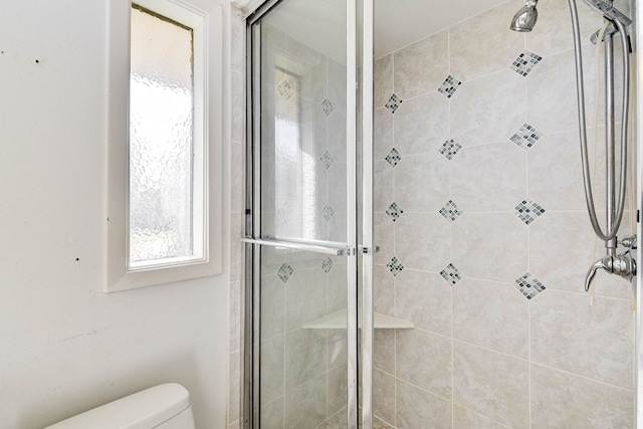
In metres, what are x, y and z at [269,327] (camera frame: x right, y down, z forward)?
(-0.18, 0.40, 1.09)

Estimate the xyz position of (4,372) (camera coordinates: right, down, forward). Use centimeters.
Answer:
(-74, 37, 72)

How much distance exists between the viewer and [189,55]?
1.09 m

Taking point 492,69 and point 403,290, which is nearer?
point 492,69

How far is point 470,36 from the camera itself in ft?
4.45

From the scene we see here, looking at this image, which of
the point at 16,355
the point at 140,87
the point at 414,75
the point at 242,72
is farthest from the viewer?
the point at 414,75

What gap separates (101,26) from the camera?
0.86 m

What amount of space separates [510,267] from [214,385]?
48.4 inches

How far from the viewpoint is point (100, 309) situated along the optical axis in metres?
0.86

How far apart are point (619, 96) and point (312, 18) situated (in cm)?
103

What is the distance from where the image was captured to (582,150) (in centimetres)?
97

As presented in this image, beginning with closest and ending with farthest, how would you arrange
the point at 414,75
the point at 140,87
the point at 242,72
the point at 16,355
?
the point at 16,355
the point at 140,87
the point at 242,72
the point at 414,75

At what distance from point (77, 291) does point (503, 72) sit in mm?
1668

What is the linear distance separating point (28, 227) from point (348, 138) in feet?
2.70

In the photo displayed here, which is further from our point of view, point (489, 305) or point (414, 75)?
point (414, 75)

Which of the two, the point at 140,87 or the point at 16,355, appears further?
the point at 140,87

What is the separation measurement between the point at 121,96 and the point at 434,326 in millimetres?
1533

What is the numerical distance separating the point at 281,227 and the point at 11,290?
0.69 metres

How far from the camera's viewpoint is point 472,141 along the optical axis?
1.36m

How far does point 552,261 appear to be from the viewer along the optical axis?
116cm

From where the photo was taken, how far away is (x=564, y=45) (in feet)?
3.69

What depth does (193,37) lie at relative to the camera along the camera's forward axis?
1.10 m

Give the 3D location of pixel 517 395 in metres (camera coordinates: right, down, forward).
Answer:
(0.79, 0.72, 1.23)
